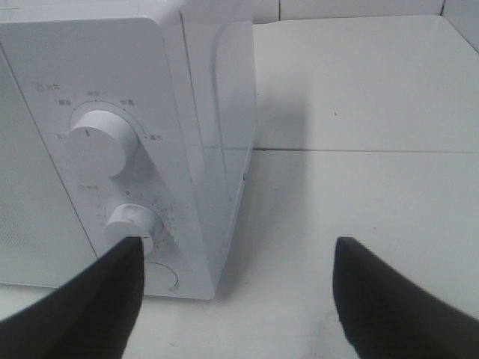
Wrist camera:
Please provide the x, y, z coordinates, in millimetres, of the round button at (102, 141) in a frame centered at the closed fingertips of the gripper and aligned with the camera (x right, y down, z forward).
(-77, -44, 91)
